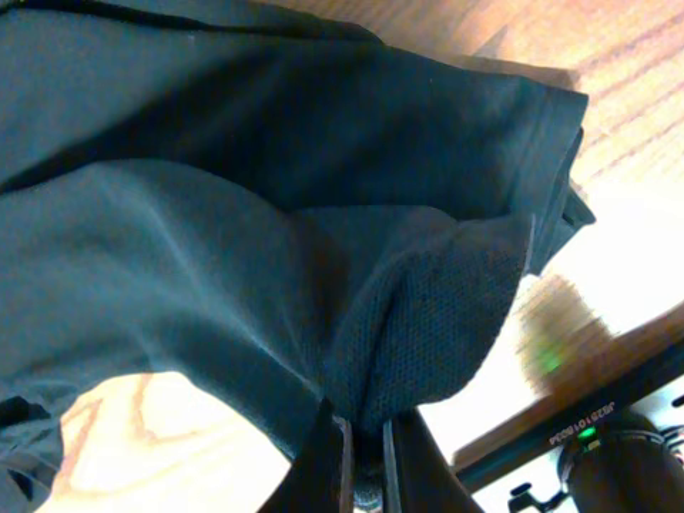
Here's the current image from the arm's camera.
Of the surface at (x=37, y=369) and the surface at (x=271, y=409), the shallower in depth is the surface at (x=271, y=409).
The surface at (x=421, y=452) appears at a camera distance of 6.8 cm.
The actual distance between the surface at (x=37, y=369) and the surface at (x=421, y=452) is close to 33.9 cm.
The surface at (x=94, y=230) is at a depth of 28.0 cm.
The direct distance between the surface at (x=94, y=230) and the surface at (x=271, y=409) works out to 14.9 cm.
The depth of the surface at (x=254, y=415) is 28.3 cm.
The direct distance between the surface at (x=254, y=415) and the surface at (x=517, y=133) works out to 21.9 cm.
